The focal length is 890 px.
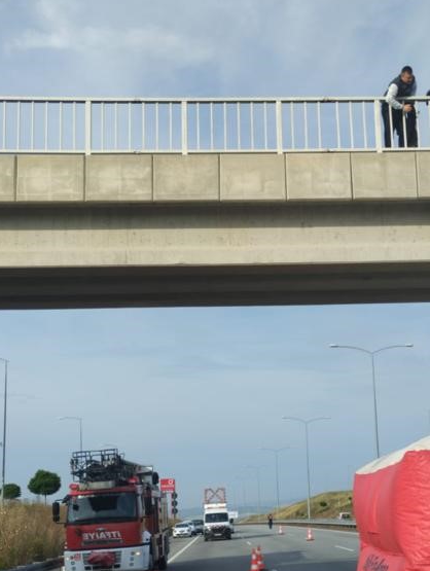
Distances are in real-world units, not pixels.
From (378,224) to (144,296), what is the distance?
14.1 feet

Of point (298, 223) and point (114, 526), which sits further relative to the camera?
point (114, 526)

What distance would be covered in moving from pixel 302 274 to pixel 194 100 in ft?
10.3

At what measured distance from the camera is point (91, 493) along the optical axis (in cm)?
2226

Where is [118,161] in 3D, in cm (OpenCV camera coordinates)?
(-139, -180, 1337)

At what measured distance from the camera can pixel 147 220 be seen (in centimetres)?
1350

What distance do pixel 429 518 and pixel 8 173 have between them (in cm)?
798

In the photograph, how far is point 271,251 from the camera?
1328cm

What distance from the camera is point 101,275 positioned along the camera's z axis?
1391cm

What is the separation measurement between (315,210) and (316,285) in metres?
1.70

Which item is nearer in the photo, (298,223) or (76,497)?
(298,223)

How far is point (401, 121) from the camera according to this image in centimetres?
1416

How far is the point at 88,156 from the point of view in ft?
44.0

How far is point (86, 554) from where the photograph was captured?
2112 centimetres

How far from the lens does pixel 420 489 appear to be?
28.2 feet

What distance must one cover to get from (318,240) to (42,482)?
154ft

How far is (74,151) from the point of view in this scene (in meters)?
13.6

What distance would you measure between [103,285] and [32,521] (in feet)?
52.6

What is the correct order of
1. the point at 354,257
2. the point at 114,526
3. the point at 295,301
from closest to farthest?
1. the point at 354,257
2. the point at 295,301
3. the point at 114,526

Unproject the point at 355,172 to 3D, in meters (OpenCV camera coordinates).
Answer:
(2.08, -1.67, 13.28)

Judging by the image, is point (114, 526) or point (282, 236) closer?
point (282, 236)

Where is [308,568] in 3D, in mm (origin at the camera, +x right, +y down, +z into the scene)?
(2467, 7524, 23098)

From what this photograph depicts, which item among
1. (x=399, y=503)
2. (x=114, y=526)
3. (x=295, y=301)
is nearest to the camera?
(x=399, y=503)
